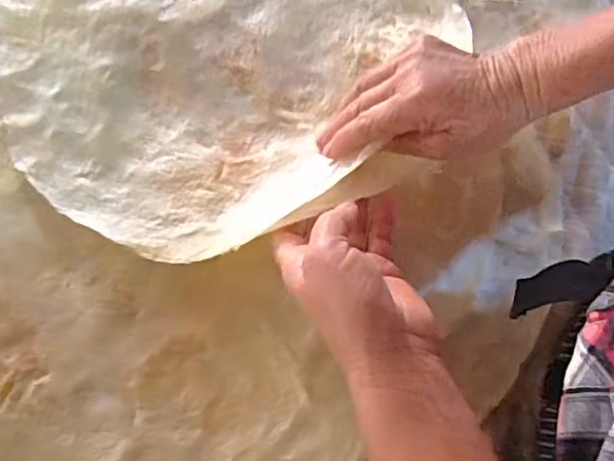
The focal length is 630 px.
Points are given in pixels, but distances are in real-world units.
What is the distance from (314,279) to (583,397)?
142 millimetres

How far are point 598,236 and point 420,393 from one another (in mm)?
219

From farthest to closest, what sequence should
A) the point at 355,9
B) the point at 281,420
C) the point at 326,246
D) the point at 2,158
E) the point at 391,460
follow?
the point at 355,9 > the point at 2,158 > the point at 281,420 > the point at 326,246 > the point at 391,460

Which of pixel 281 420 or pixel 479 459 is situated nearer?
pixel 479 459

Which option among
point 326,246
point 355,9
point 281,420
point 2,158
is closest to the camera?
point 326,246

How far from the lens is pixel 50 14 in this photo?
0.484 m

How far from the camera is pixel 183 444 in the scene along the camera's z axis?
411 mm

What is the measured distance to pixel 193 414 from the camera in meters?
0.415

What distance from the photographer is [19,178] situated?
1.491 ft

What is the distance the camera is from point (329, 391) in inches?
16.07

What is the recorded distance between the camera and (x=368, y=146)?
1.328ft

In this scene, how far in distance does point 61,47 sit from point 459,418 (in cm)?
38.4

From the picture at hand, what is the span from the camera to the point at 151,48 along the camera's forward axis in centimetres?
48.4

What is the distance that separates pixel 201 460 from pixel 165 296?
106mm

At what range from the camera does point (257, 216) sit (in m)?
0.427

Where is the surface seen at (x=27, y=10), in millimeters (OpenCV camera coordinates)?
(-215, -170, 485)

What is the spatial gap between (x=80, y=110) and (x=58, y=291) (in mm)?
132

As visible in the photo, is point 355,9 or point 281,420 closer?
point 281,420

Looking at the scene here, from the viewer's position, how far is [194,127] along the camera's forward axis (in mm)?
471

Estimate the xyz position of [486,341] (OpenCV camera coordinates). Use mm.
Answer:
(120, 73, 424)

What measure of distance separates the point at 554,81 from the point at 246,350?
0.855ft

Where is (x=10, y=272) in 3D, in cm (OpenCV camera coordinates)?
(-20.0, 2.7, 44.0)

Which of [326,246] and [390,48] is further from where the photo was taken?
[390,48]
